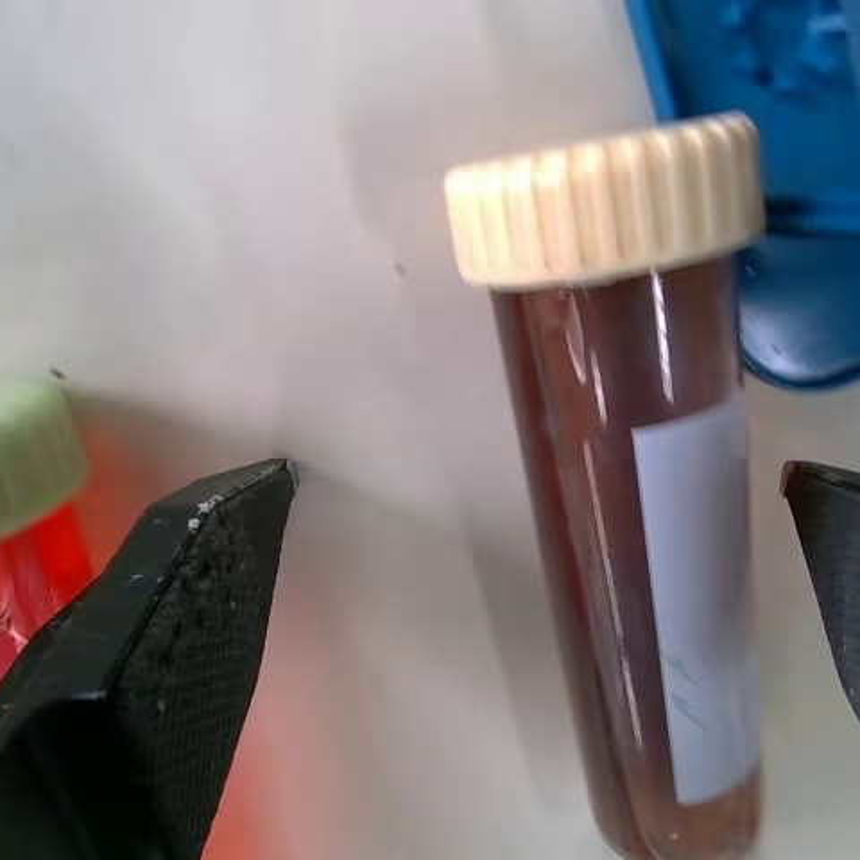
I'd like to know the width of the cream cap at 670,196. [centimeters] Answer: Approximately 1.3 cm.
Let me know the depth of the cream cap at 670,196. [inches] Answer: It's 2.8 in away.
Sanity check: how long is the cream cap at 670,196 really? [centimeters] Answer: Around 3.3 cm, longest side.
